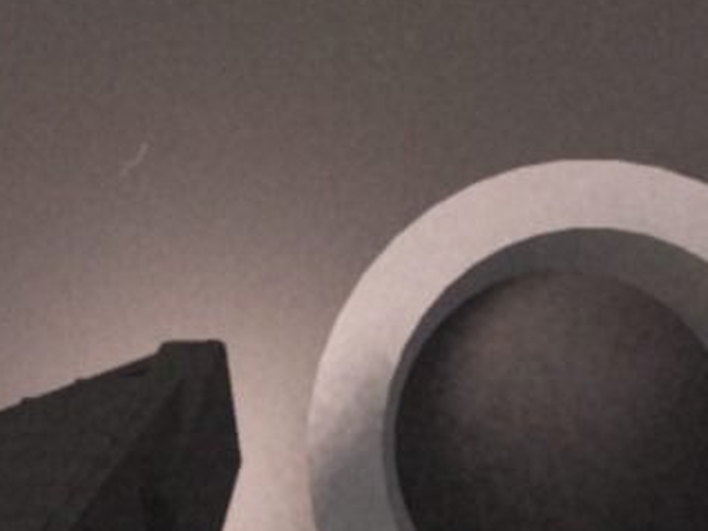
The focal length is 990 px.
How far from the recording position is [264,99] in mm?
239

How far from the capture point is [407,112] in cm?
23.5

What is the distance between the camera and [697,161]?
227 mm

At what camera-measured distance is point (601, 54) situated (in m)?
0.23
